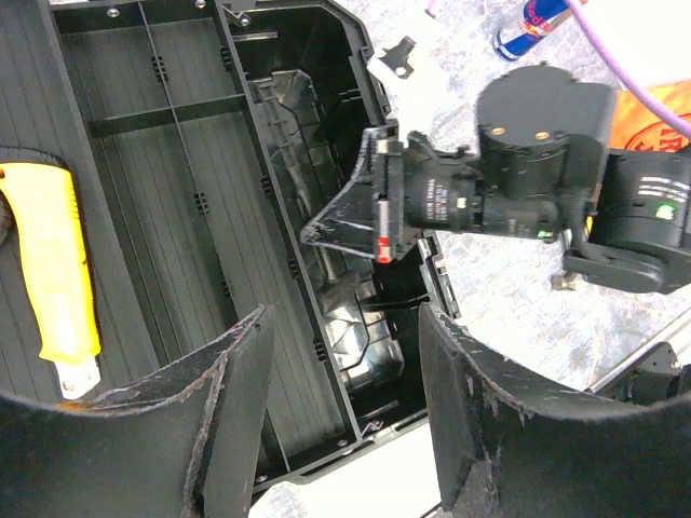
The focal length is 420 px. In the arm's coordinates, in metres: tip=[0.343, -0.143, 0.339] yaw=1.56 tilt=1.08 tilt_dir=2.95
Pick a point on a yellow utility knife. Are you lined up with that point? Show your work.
Yellow utility knife: at (37, 186)
Going straight down, the gripper lands at: (269, 328)
Offset right in the image: about -0.139 m
Offset up in the image: about 0.076 m
Image right, in the arm's axes = (cos(yaw), sin(yaw)) = (cos(1.56), sin(1.56)) = (0.011, 1.000)
Image up, in the arm's axes = (-sin(yaw), cos(yaw)) = (-1.000, 0.011)
Move = offset right * image right + offset up * image up = -0.139 * (0.011, 1.000) + 0.076 * (-1.000, 0.011) = (-0.078, -0.138) m
New position = tip + move = (0.343, -0.143) + (-0.078, -0.138) = (0.265, -0.281) m
Length of the move = sqrt((-0.078)^2 + (-0.138)^2) = 0.159 m
Lined up (within 0.02 m)? 0.159 >= 0.02, so no
